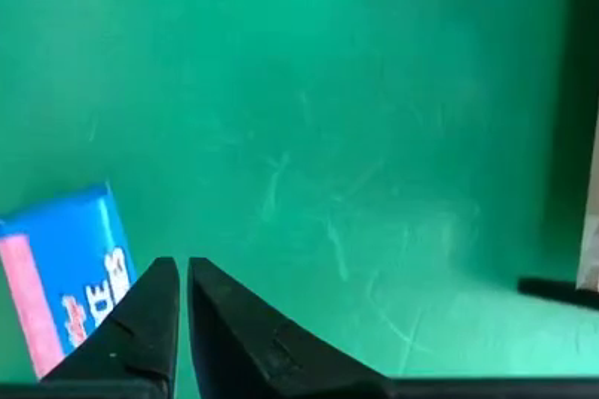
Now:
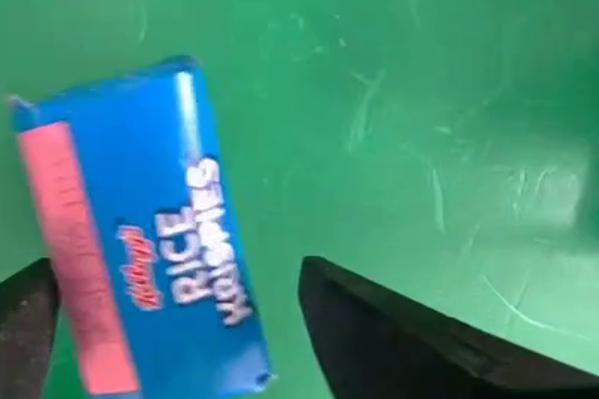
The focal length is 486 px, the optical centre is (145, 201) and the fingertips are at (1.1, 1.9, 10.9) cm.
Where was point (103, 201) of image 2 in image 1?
[50, 282]
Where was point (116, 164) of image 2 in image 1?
[58, 258]
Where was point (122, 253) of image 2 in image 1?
[65, 315]
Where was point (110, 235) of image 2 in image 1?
[56, 304]
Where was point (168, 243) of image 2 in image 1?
[95, 306]
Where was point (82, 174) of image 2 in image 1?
[36, 267]
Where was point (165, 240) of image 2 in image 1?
[93, 305]
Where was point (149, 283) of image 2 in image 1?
[83, 333]
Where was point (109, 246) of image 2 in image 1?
[56, 311]
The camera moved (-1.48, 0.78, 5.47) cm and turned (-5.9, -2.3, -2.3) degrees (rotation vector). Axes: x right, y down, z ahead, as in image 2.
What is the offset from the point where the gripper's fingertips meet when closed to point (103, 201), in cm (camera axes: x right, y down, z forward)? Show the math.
Match in image 1: (50, 282)
Lens distortion: small
Without the rotation = (50, 282) rotated by (5.9, 2.3, 2.3) degrees = (69, 227)
Shift in x = 69 - 103 = -34 px
Pixels from centre = 69 - 145 = -76 px
Depth = (focal length * move right - pixels from centre * move ahead) / shift = (486 * (-1.48) - (-76) * 5.47) / (-34) = (-719.28 - (-415.72)) / (-34) = -303.56 / (-34) = 8.9 cm
Right of the camera = (x - centre x) * depth / focal length = (103 - 145) * 8.9 / 486 = -0.8 cm
Down from the camera = (y - centre y) * depth / focal length = (201 - 201) * 8.9 / 486 = 0.0 cm
From the fingertips = (right, down, depth) - fingertips = (-0.8, 0.0, 8.9) - (1.1, 1.9, 10.9) = (-1.9, -1.9, -2.0) cm
If I closed now, would that point be between the fingertips? no
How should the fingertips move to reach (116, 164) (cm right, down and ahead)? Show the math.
Match in image 1: (58, 258)
Lens distortion: small
Without the rotation = (58, 258) rotated by (5.9, 2.3, 2.3) degrees = (77, 204)
Shift in y = 204 - 164 = 40 px
Pixels from centre = 204 - 201 = 3 px
Depth = (focal length * move down - pixels from centre * move ahead) / shift = (486 * 0.78 - 3 * 5.47) / 40 = (379.08 - 16.41) / 40 = 362.67 / 40 = 9.1 cm
Right of the camera = (x - centre x) * depth / focal length = (116 - 145) * 9.1 / 486 = -0.5 cm
Down from the camera = (y - centre y) * depth / focal length = (164 - 201) * 9.1 / 486 = -0.7 cm
From the fingertips = (right, down, depth) - fingertips = (-0.5, -0.7, 9.1) - (1.1, 1.9, 10.9) = (-1.6, -2.6, -1.8) cm
If I closed now, would that point be between the fingertips? no
